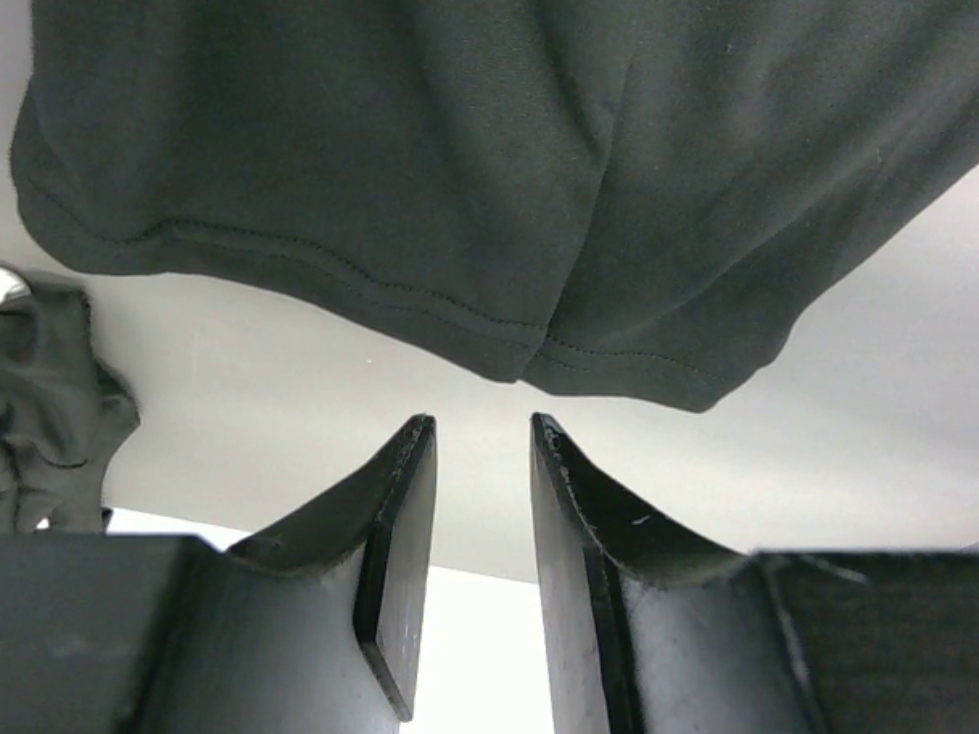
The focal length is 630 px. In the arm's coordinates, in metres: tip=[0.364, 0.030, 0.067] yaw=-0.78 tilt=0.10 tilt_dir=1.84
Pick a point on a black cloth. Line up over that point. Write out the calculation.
Black cloth: pixel (582, 179)
Spot straight below the gripper: (490, 353)
Offset right in the picture ≈ 0.020 m
Offset up in the picture ≈ 0.045 m
Picture right, in the arm's axes = (cos(yaw), sin(yaw)) = (cos(-0.78), sin(-0.78)) = (0.711, -0.703)
Picture up, in the arm's axes = (-sin(yaw), cos(yaw)) = (0.703, 0.711)
Move = offset right × picture right + offset up × picture up = 0.020 × (0.711, -0.703) + 0.045 × (0.703, 0.711) = (0.046, 0.018) m
Goal = tip + move = (0.364, 0.030) + (0.046, 0.018) = (0.410, 0.048) m
Length of the move = √(0.046² + 0.018²) = 0.049 m
Lined up already (within 0.02 m)? 0.049 ≥ 0.02, so no
